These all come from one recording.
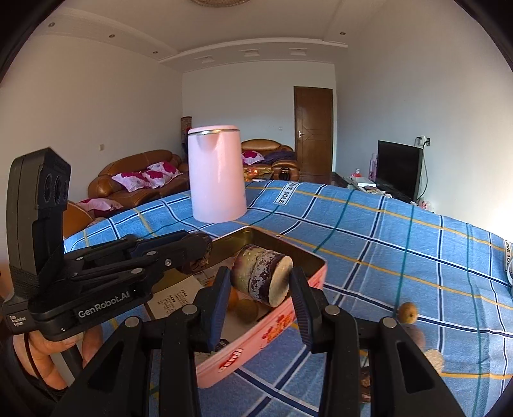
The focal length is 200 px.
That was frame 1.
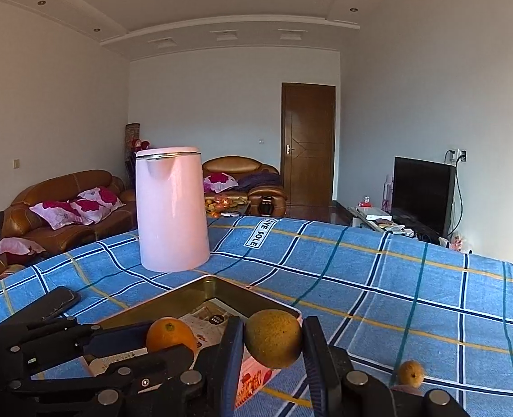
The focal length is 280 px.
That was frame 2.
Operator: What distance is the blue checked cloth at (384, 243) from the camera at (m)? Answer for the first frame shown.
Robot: 0.316 m.
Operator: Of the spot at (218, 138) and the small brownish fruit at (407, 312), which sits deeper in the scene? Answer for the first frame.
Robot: The spot at (218, 138).
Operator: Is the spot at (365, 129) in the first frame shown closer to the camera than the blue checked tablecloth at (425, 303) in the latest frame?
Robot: No.
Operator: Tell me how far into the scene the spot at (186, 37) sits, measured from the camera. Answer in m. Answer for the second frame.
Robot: 3.505 m.
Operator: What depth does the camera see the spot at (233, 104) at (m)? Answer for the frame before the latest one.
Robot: 3.718 m.
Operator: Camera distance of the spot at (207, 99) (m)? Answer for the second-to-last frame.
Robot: 3.690 m.
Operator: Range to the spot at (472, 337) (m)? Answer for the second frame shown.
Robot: 0.241 m.
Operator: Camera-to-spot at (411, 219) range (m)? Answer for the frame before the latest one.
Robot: 0.321 m.
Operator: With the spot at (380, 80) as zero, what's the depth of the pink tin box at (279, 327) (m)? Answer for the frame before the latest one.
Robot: -1.400 m.
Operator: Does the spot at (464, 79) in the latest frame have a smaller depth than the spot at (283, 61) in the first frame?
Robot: Yes.
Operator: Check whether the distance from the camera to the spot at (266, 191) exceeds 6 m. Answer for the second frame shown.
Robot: No.
